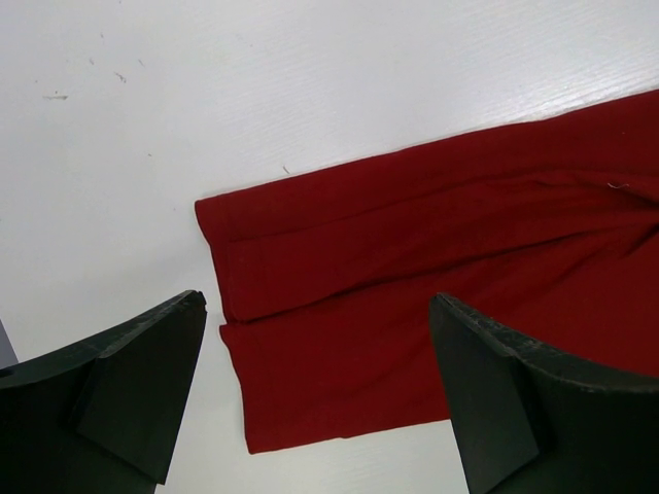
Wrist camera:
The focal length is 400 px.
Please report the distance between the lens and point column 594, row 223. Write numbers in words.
Twenty-seven centimetres.
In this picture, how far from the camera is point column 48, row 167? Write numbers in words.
Thirty-two centimetres.
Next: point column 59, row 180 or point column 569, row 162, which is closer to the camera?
Point column 569, row 162.
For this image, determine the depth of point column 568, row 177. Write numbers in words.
Twenty-seven centimetres.
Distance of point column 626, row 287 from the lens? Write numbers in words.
Twenty-eight centimetres.
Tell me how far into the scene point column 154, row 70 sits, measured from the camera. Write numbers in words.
Thirty centimetres.
